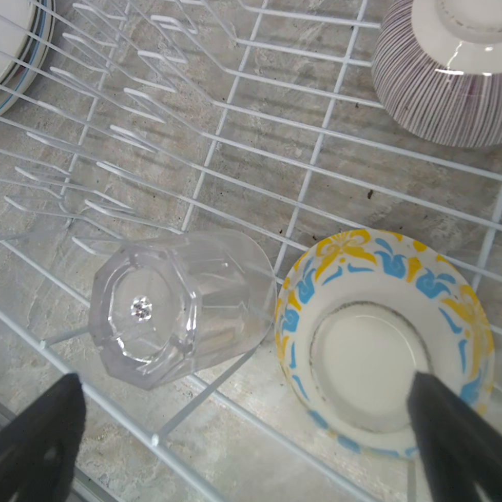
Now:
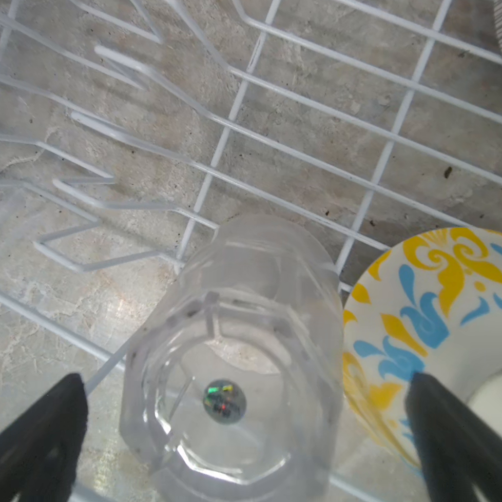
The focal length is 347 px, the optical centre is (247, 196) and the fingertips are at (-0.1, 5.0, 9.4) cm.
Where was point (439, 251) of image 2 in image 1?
[335, 244]
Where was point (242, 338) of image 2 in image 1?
[149, 268]
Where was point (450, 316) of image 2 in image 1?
[318, 281]
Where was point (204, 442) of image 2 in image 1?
[131, 338]
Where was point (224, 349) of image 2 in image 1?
[142, 276]
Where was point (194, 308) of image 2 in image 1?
[123, 247]
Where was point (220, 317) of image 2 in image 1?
[138, 254]
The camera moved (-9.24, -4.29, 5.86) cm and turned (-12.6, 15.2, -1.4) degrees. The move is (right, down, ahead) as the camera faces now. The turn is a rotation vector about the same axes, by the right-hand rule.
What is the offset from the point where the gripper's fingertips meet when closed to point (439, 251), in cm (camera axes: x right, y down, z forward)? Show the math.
In image 1: (335, 244)
Lens distortion: small
With the camera's turn undone = (335, 244) rotated by (12.6, -15.2, 1.4) degrees = (240, 168)
Parallax in x = 240 - 439 = -199 px
Pixels from centre = 240 - 247 = -7 px
Depth = (focal length * move right - pixels from centre * move ahead) / parallax = (347 * (-9.24) - (-7) * 5.86) / (-199) = (-3206.28 - (-41.02)) / (-199) = -3165.26 / (-199) = 15.9 cm
Right of the camera ≈ 8.9 cm
Down from the camera ≈ 2.4 cm
From the fingertips = (right, down, depth) - fingertips = (8.9, 2.4, 15.9) - (-0.1, 5.0, 9.4) = (9.0, -2.6, 6.5) cm
If I closed now, would that point be between the fingertips? no
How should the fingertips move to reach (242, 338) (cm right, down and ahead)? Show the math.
In image 1: (149, 268)
Lens distortion: small
With the camera's turn undone = (149, 268) rotated by (12.6, -15.2, 1.4) degrees = (41, 190)
Parallax in x = 41 - 242 = -201 px
Pixels from centre = 41 - 247 = -206 px
Depth = (focal length * move right - pixels from centre * move ahead) / parallax = (347 * (-9.24) - (-206) * 5.86) / (-201) = (-3206.28 - (-1207.16)) / (-201) = -1999.12 / (-201) = 9.9 cm
Right of the camera ≈ -0.1 cm
Down from the camera ≈ 3.8 cm
From the fingertips = (right, down, depth) - fingertips = (-0.1, 3.8, 9.9) - (-0.1, 5.0, 9.4) = (0.0, -1.2, 0.5) cm
If I closed now, would that point be between the fingertips? maybe
